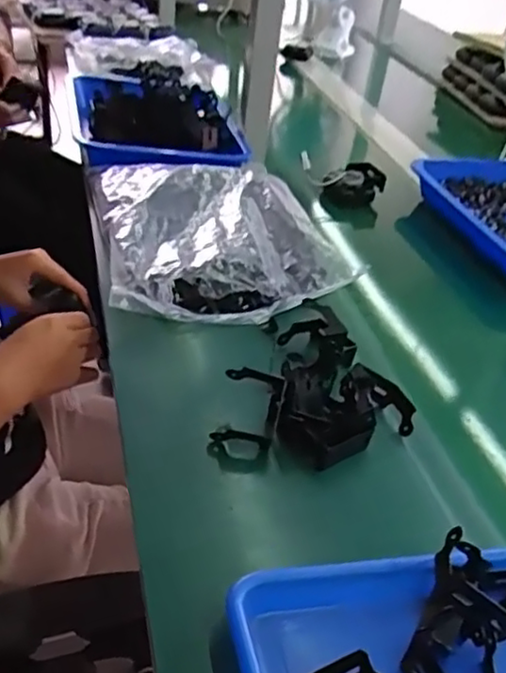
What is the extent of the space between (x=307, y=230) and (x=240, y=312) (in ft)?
0.64

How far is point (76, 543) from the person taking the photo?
2.356ft

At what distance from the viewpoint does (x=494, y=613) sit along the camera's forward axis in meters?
0.42

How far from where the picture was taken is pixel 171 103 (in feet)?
3.99

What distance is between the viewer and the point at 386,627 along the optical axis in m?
0.43

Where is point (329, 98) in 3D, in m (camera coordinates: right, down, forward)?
(0.212, -0.644, 2.115)

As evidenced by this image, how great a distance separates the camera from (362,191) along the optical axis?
111.2 cm

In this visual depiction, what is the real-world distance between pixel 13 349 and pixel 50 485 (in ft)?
0.72

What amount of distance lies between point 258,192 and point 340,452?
0.49m

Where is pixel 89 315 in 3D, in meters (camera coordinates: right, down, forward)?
(-0.188, -0.013, 0.769)

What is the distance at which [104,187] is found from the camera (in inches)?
37.52

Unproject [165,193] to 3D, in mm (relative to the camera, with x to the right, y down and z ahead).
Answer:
(-120, -174, 938)

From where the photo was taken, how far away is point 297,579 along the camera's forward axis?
429 mm

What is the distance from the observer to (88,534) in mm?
738

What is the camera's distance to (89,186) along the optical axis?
98.0 centimetres

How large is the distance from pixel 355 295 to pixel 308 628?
18.41 inches

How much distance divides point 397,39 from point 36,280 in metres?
1.76
